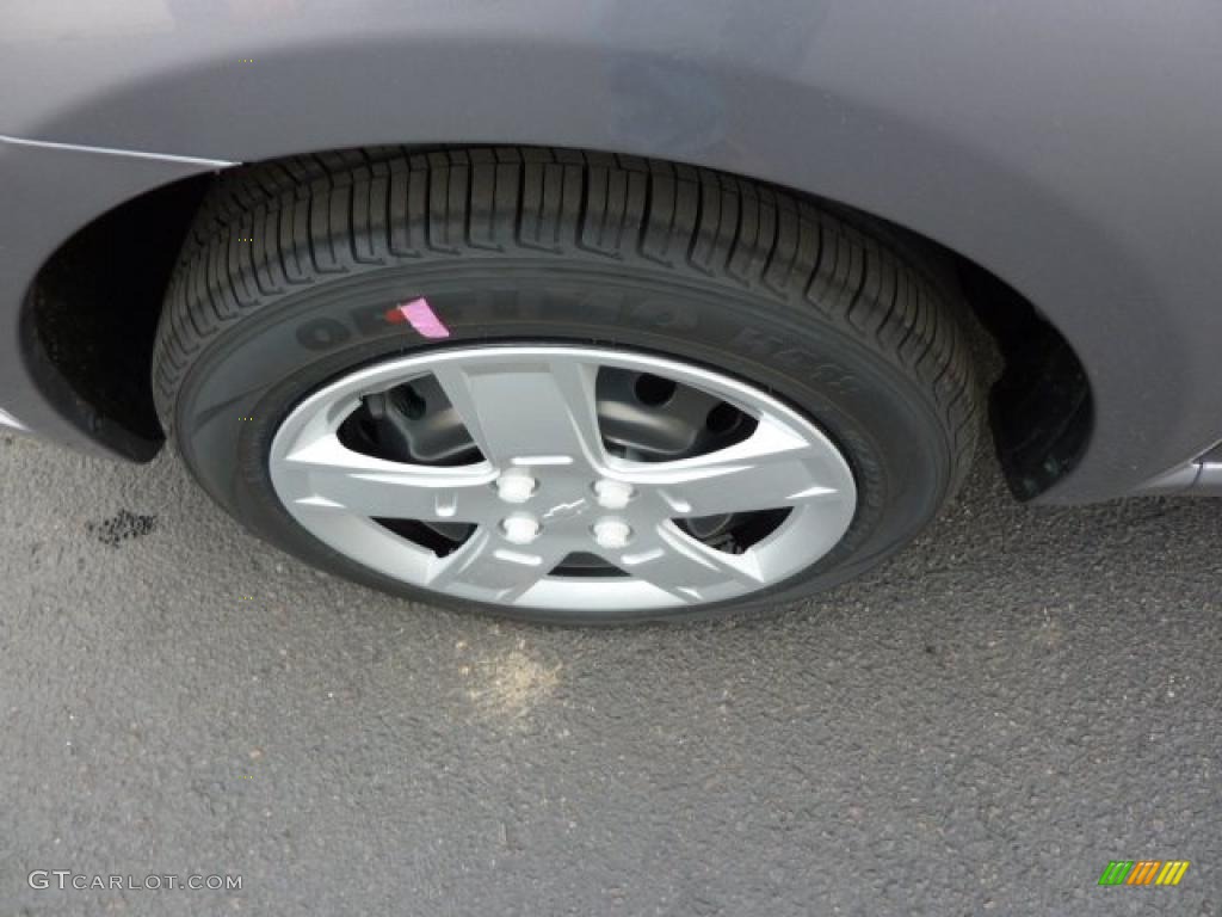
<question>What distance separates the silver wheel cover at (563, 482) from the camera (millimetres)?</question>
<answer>It's 1242mm away.</answer>
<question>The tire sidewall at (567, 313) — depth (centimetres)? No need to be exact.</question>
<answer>Roughly 107cm from the viewpoint.</answer>
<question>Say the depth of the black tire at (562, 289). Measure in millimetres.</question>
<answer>1059mm.</answer>
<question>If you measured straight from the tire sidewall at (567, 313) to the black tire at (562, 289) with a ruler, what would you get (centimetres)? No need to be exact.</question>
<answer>I get 2cm.</answer>
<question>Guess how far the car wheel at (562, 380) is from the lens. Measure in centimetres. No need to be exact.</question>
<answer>Maybe 113cm.</answer>
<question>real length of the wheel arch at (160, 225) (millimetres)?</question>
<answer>around 770mm</answer>
